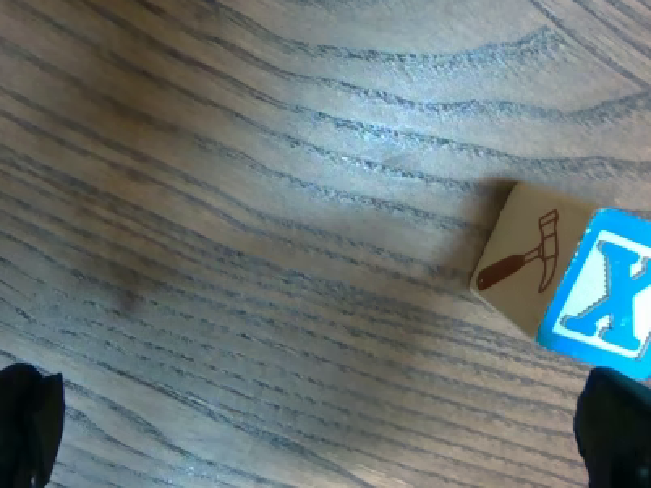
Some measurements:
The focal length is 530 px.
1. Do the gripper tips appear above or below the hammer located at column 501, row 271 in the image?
In the image, the gripper tips are below the hammer located at column 501, row 271.
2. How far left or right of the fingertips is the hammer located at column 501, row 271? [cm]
Approximately 4.8 cm right.
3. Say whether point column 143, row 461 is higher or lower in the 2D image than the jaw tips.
In the 2D image, point column 143, row 461 appears lower than the jaw tips.
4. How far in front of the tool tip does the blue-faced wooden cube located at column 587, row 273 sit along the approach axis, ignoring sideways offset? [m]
The blue-faced wooden cube located at column 587, row 273 is 0.018 m ahead.
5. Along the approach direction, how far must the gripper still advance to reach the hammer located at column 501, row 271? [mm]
Looks like 34 mm.
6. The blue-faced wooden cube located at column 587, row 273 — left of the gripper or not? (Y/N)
N
